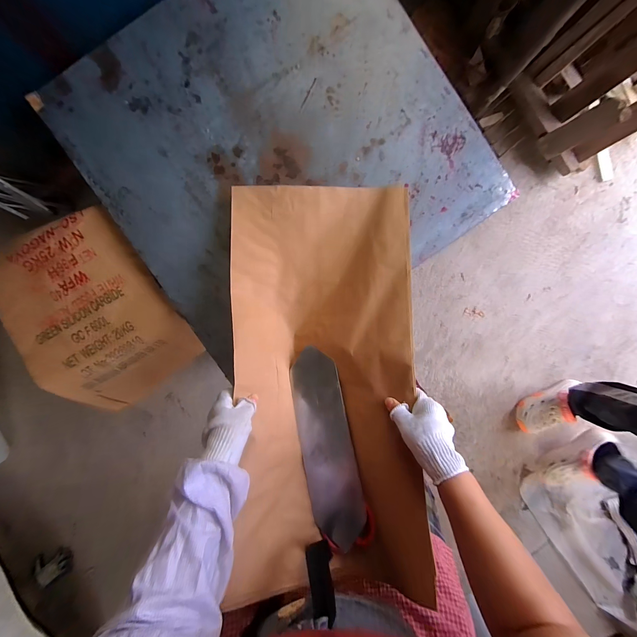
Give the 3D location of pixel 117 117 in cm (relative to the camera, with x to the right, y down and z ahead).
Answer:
(-43.4, -43.5, 62.4)

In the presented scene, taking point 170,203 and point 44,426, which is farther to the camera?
point 44,426

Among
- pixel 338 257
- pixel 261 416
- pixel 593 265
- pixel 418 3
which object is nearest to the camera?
pixel 261 416

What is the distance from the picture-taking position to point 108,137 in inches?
24.71

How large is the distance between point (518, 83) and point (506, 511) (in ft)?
5.333

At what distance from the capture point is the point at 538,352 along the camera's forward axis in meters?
1.139

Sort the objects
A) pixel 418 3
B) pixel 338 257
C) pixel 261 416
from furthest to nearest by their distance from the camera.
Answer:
pixel 418 3 > pixel 338 257 > pixel 261 416

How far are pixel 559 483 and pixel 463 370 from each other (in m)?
0.530

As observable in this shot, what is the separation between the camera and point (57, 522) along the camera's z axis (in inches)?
47.81

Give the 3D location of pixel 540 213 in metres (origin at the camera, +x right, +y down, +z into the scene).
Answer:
(0.869, -0.409, 1.127)

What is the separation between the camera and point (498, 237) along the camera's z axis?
1.125 metres

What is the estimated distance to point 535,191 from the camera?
111.1 centimetres

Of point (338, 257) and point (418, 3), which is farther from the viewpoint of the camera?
point (418, 3)

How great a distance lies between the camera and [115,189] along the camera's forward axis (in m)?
0.639

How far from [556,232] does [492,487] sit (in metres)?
1.051

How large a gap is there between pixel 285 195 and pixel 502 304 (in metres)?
0.973

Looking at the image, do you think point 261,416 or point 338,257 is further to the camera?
point 338,257

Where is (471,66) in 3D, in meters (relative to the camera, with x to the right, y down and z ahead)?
(0.554, -0.909, 1.042)

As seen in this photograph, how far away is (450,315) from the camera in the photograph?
1.130 meters

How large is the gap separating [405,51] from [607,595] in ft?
6.722

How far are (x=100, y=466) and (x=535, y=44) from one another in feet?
7.117

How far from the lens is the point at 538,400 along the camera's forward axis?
1.074 m

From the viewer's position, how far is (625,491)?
85.1 cm
